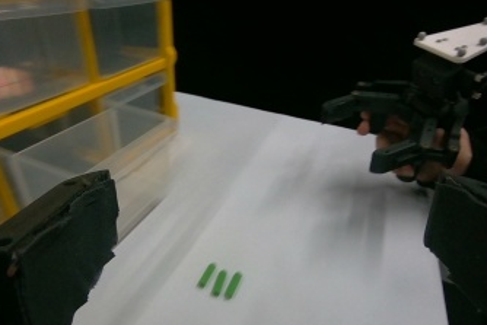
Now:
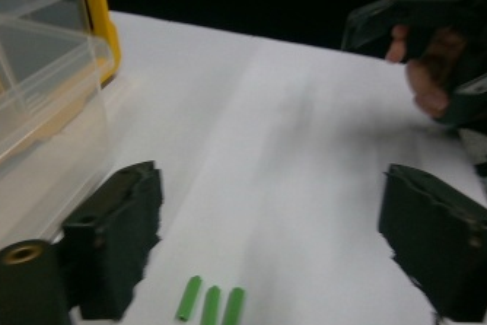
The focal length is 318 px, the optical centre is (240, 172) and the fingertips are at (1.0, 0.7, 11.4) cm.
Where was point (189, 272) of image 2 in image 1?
[209, 260]
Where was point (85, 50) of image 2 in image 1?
[164, 125]
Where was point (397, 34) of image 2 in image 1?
[364, 116]
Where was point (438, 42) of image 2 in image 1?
[395, 124]
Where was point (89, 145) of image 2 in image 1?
[155, 179]
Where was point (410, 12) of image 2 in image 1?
[370, 103]
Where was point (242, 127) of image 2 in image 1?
[257, 176]
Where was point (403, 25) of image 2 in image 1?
[367, 111]
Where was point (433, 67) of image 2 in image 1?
[394, 139]
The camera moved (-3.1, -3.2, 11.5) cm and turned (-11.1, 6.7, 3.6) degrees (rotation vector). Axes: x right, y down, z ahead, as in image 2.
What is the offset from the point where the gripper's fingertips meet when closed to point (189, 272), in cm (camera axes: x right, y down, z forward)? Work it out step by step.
Match in image 1: (209, 260)
Lens distortion: small
Corrected for the turn = (209, 260) rotated by (11.1, -6.7, -3.6) degrees = (176, 200)
Parallax in y = 200 − 272 = -72 px
Pixels from centre = 200 − 172 = 28 px
Depth = (focal length × move down − pixels from centre × move ahead) / parallax = (318 × (-3.2) − 28 × 11.5) / (-72) = (-1017.6 − 322) / (-72) = -1339.6 / (-72) = 18.6 cm
Right of the camera = (x − centre x) × depth / focal length = (189 − 240) × 18.6 / 318 = -3.0 cm
Down from the camera = (y − centre y) × depth / focal length = (272 − 172) × 18.6 / 318 = 5.8 cm
Offset = (right, down, depth) − fingertips = (-3.0, 5.8, 18.6) − (1.0, 0.7, 11.4) = (-4.0, 5.1, 7.2) cm
Between the fingers? no
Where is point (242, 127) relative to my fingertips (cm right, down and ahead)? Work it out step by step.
Match in image 1: (257, 176)
Lens distortion: small
Corrected for the turn = (257, 176) rotated by (11.1, -6.7, -3.6) degrees = (218, 114)
Parallax in x = 218 − 242 = -24 px
Pixels from centre = 218 − 240 = -22 px
Depth = (focal length × move right − pixels from centre × move ahead) / parallax = (318 × (-3.1) − (-22) × 11.5) / (-24) = (-985.8 − (-253)) / (-24) = -732.8 / (-24) = 30.5 cm
Right of the camera = (x − centre x) × depth / focal length = (242 − 240) × 30.5 / 318 = 0.2 cm
Down from the camera = (y − centre y) × depth / focal length = (127 − 172) × 30.5 / 318 = -4.3 cm
Offset = (right, down, depth) − fingertips = (0.2, -4.3, 30.5) − (1.0, 0.7, 11.4) = (-0.8, -5.0, 19.1) cm
Between the fingers? no
